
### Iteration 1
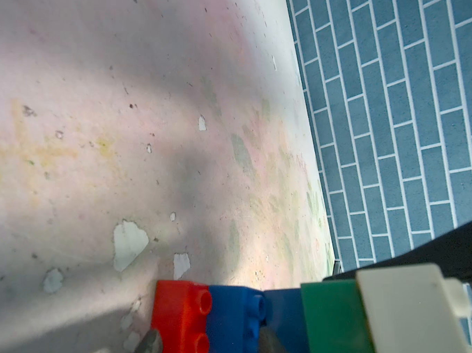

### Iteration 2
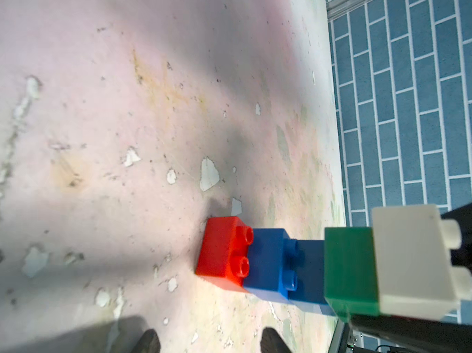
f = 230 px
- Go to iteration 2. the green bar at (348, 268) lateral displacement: 6 cm right
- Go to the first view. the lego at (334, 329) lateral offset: 4 cm right
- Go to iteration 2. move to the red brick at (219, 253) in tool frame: 1 cm right, 1 cm up, 3 cm forward
